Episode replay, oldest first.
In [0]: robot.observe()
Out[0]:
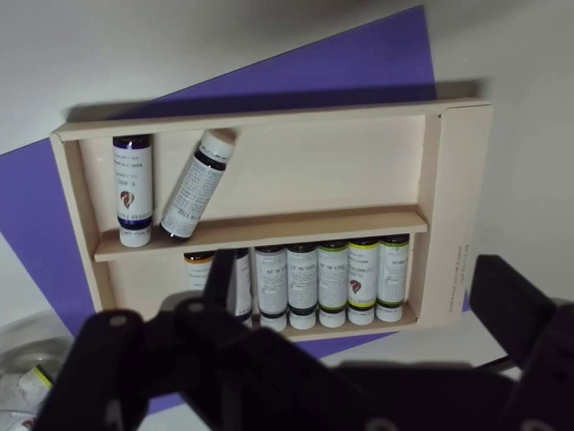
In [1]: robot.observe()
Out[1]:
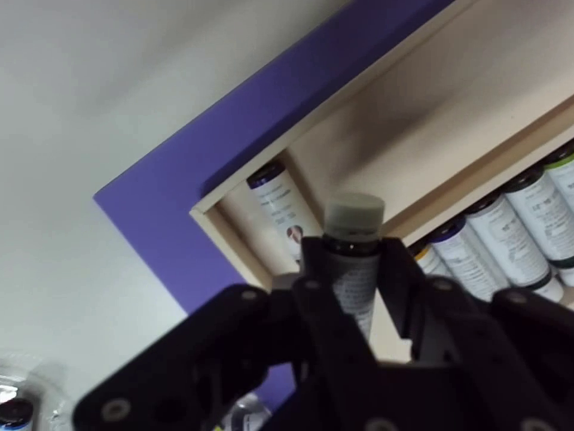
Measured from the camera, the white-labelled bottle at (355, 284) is 15.7cm away.
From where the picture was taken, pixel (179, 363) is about 9.2cm away.
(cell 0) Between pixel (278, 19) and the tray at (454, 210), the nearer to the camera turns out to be pixel (278, 19).
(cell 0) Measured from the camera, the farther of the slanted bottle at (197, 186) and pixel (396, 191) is pixel (396, 191).
